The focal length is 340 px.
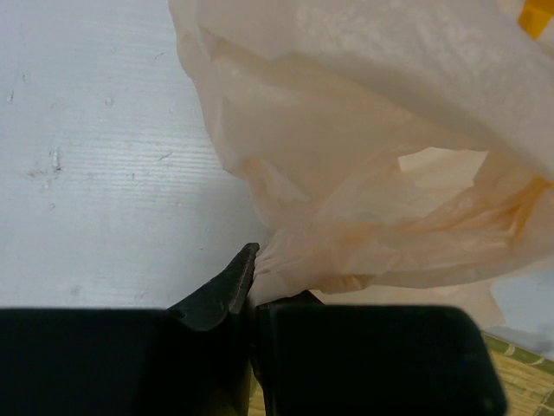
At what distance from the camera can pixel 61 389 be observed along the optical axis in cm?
3.0

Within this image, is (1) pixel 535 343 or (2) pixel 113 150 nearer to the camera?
(2) pixel 113 150

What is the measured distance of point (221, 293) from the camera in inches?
3.57

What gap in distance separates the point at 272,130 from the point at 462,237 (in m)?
0.11

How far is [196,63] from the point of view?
183mm

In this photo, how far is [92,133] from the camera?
0.19 meters

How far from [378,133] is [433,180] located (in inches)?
1.65

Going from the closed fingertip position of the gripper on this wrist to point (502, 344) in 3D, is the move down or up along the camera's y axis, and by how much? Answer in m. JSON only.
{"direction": "down", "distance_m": 0.070}

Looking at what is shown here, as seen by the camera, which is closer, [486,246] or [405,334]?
[405,334]

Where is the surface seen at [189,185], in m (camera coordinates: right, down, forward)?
(-0.049, -0.016, 0.197)

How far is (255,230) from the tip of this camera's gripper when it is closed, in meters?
0.06

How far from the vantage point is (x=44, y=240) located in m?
0.19

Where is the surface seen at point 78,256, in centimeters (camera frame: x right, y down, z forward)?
(-11.1, 2.4, 19.0)

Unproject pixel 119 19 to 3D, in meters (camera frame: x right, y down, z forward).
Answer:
(-0.087, -0.108, 0.187)

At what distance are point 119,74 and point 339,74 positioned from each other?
0.12 meters

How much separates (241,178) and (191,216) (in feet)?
0.12

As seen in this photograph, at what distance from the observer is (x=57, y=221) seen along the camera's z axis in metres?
0.19

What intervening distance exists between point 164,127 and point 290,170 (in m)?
0.08

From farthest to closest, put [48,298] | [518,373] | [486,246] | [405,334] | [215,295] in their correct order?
[518,373] → [48,298] → [486,246] → [215,295] → [405,334]

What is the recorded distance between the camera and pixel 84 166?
18.8 centimetres

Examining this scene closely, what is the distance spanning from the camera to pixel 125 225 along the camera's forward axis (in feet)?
0.63

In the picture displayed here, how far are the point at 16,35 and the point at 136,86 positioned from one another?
0.215 feet

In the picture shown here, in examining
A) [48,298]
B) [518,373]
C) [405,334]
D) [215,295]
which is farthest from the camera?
[518,373]

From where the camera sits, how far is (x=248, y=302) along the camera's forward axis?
3.35 inches

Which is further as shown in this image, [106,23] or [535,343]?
[535,343]

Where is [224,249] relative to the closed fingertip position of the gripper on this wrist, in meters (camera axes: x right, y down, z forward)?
(-0.024, 0.004, 0.052)

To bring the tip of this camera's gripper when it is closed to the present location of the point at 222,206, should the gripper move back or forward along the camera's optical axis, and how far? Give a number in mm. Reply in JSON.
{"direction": "forward", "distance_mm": 51}
